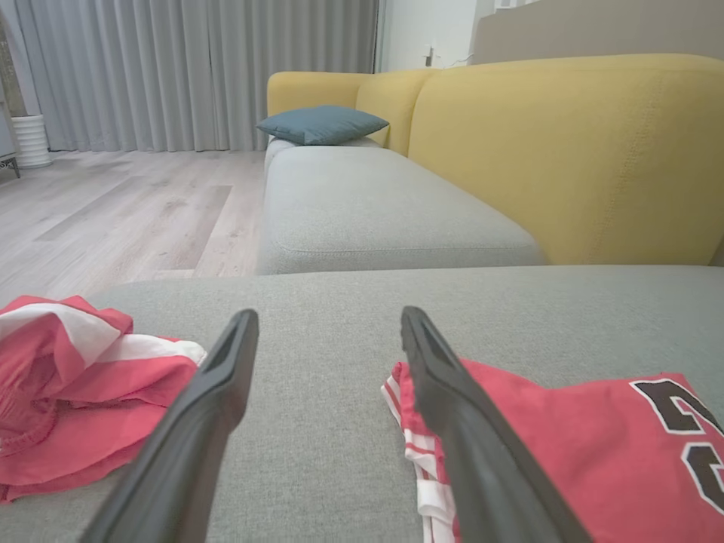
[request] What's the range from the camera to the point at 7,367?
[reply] approx. 18.2 cm
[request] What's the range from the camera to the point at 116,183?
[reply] approx. 226.1 cm
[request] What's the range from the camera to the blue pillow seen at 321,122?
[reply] approx. 170.2 cm
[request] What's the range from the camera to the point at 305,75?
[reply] approx. 269.5 cm
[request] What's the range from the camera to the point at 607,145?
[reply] approx. 68.1 cm
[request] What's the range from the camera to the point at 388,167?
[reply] approx. 122.5 cm
